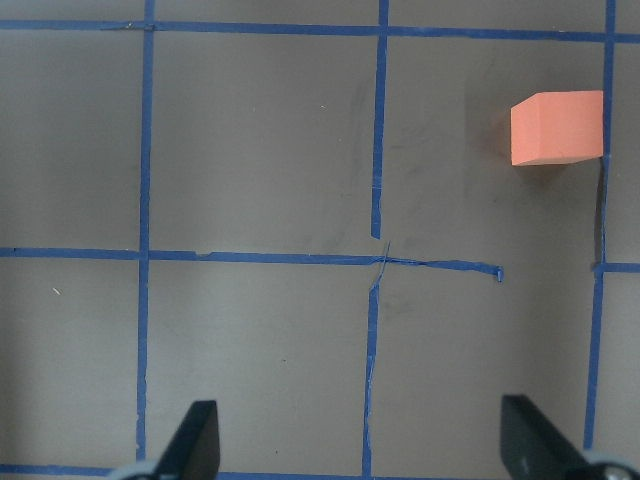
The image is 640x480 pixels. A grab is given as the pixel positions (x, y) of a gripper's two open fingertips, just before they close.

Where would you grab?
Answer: [[553, 173], [557, 86]]

